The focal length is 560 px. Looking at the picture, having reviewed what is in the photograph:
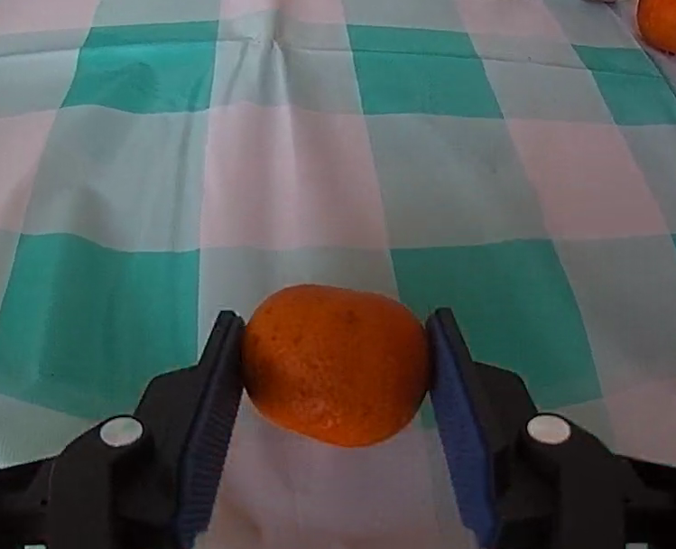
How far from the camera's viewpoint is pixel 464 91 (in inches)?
8.28

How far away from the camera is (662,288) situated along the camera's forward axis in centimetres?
17.4

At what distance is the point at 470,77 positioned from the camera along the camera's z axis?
21.5 cm

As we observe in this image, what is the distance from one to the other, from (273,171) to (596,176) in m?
0.122

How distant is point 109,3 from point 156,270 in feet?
0.468

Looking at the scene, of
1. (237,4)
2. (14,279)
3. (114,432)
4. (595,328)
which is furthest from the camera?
(237,4)

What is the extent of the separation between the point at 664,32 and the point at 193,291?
263 mm

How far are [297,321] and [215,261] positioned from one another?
59mm

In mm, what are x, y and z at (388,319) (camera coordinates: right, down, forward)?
(10, 9, 109)

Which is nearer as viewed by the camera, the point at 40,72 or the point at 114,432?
the point at 114,432

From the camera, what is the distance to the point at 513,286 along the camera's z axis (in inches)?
6.59

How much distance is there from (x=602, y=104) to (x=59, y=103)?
0.226 meters

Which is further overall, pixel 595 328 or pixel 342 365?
pixel 595 328

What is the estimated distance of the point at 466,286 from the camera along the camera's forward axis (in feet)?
0.542

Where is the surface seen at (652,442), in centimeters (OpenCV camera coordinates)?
(9.4, 5.4, 14.5)

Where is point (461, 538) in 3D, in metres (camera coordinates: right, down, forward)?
(0.031, 0.068, 0.128)

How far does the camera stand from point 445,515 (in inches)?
5.14

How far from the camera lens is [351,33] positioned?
0.721 feet

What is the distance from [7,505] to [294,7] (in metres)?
0.220

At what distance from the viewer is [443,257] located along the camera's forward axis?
169 mm

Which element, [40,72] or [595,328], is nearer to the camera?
[595,328]

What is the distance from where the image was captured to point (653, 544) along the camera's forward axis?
0.069m

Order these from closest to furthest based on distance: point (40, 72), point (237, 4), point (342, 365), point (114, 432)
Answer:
point (114, 432), point (342, 365), point (40, 72), point (237, 4)
